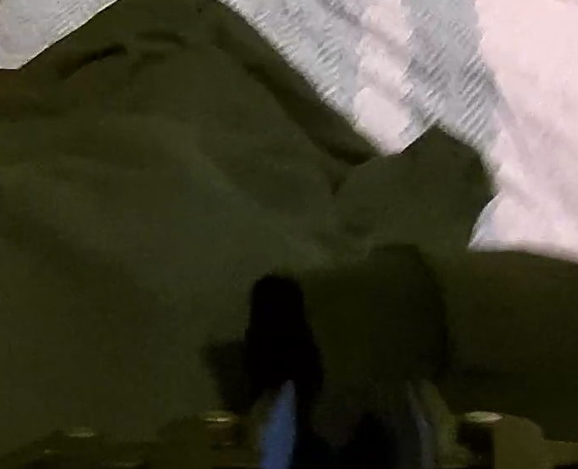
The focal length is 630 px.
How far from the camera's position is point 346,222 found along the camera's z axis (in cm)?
31.5

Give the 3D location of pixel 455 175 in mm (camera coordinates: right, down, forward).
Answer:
(93, -34, 343)

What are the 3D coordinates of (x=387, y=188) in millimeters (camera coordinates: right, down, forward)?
(51, -24, 329)

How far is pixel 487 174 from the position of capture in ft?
1.152

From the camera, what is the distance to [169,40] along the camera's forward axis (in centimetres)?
35.2

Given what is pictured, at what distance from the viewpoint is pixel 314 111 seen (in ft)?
1.138

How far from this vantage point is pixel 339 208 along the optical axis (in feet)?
1.048

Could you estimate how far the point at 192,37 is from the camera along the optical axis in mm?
353

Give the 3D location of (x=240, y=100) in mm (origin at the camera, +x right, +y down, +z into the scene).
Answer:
(-27, -74, 339)

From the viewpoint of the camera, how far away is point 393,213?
32.2cm

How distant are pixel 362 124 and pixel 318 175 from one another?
51 millimetres

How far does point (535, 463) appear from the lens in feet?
0.279

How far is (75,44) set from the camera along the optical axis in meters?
0.337
